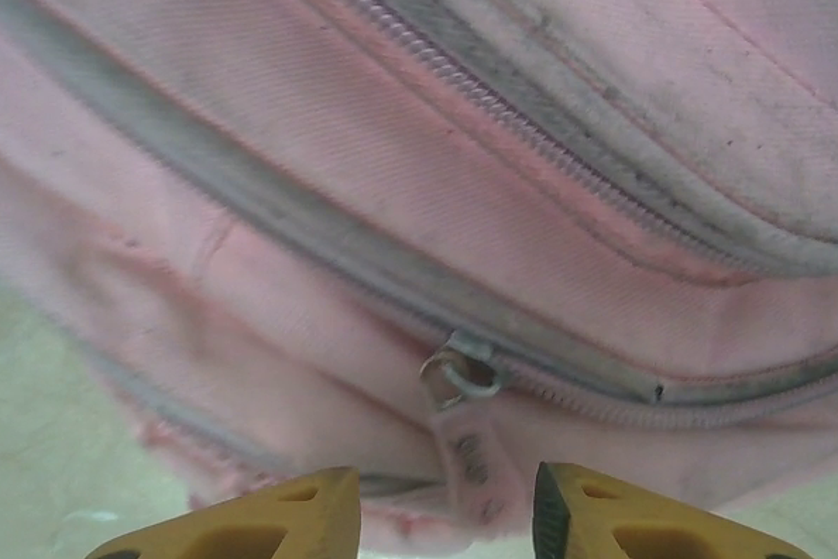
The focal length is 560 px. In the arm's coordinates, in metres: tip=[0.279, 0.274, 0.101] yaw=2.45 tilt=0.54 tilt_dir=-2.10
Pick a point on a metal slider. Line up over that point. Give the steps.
Metal slider: at (464, 367)
Where the gripper would land: (456, 474)
Offset right in the image ≈ 0.002 m
Offset up in the image ≈ 0.021 m
Image right, in the arm's axes = (cos(yaw), sin(yaw)) = (cos(2.45), sin(2.45)) = (-0.770, 0.638)
Image up, in the arm's axes = (-sin(yaw), cos(yaw)) = (-0.638, -0.770)
Move = offset right * image right + offset up * image up = 0.002 * (-0.770, 0.638) + 0.021 * (-0.638, -0.770) = (-0.015, -0.015) m
New position = tip + move = (0.279, 0.274) + (-0.015, -0.015) = (0.264, 0.259) m
Distance to move = sqrt((-0.015)^2 + (-0.015)^2) = 0.021 m
Lined up before the move (within 0.02 m)? 0.021 >= 0.02, so no
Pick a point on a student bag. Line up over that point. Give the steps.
Student bag: at (563, 167)
Where the gripper would land: (456, 474)
Offset right in the image ≈ 0.019 m
Offset up in the image ≈ 0.054 m
Image right, in the arm's axes = (cos(yaw), sin(yaw)) = (cos(2.45), sin(2.45)) = (-0.770, 0.638)
Image up, in the arm's axes = (-sin(yaw), cos(yaw)) = (-0.638, -0.770)
Move = offset right * image right + offset up * image up = 0.019 * (-0.770, 0.638) + 0.054 * (-0.638, -0.770) = (-0.049, -0.029) m
New position = tip + move = (0.279, 0.274) + (-0.049, -0.029) = (0.230, 0.245) m
Distance to move = sqrt((-0.049)^2 + (-0.029)^2) = 0.057 m
Lined up before the move (within 0.02 m)? 0.057 >= 0.02, so no
